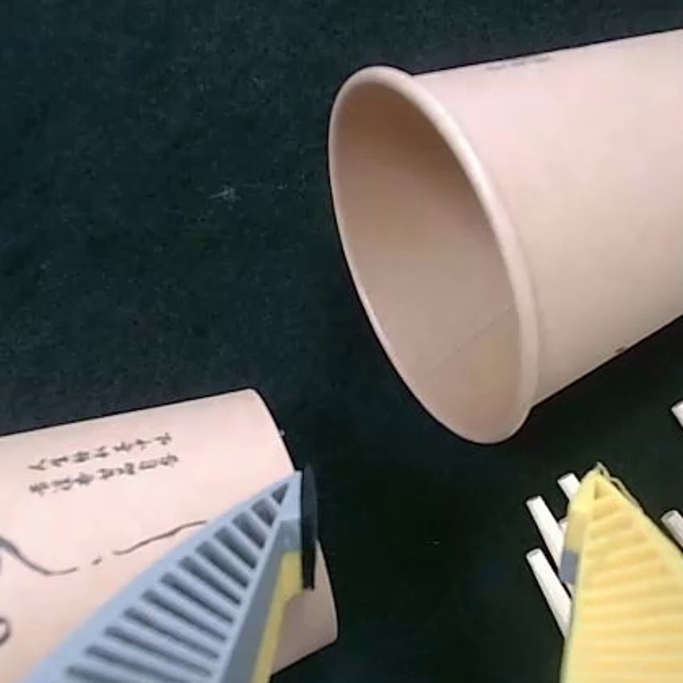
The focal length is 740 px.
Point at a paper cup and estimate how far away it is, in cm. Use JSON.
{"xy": [542, 207], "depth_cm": 11.1}
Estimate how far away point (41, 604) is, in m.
0.11
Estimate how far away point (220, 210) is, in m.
0.18
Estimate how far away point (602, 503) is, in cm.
12.2
